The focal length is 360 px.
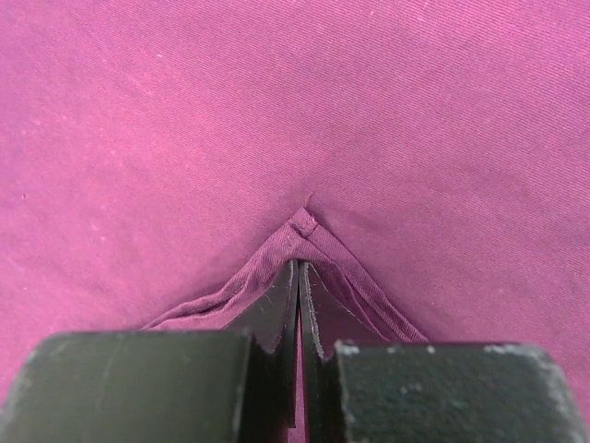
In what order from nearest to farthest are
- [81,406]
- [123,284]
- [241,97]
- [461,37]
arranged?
[81,406] → [461,37] → [241,97] → [123,284]

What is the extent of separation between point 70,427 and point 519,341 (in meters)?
0.15

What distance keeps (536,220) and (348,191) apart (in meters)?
0.07

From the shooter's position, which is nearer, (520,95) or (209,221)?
(520,95)

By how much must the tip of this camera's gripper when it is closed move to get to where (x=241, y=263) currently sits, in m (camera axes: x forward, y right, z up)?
(0.005, -0.025, 0.003)

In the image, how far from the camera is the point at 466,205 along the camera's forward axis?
0.413ft

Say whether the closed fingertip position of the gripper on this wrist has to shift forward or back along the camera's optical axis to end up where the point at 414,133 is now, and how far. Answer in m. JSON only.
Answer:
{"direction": "back", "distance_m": 0.026}

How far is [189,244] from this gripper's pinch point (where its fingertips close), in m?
0.05

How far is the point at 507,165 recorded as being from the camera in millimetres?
119

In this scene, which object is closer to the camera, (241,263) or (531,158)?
(531,158)

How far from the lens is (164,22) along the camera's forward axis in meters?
0.13

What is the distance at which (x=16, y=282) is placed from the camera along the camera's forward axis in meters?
0.19

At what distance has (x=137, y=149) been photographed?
0.497 feet

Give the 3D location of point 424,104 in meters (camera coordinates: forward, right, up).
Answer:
(0.121, 0.041, 0.041)

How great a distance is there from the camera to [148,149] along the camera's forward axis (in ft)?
0.49

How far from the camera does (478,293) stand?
133mm

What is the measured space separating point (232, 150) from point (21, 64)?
10.2 centimetres

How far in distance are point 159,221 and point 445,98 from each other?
4.86 inches

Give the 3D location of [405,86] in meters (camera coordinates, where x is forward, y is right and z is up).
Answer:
(0.120, 0.034, 0.047)

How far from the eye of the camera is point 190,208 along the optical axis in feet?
0.50

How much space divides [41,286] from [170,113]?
122 millimetres

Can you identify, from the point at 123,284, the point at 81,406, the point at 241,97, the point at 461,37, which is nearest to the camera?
the point at 81,406

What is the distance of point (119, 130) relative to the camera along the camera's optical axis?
0.496ft

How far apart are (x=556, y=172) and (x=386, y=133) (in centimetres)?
5.6

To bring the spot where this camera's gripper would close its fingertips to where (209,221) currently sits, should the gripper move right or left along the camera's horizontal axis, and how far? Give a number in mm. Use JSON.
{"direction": "left", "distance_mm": 38}

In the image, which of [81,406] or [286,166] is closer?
[81,406]

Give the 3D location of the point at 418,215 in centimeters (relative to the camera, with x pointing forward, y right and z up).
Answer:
(13.1, 4.2, 0.4)
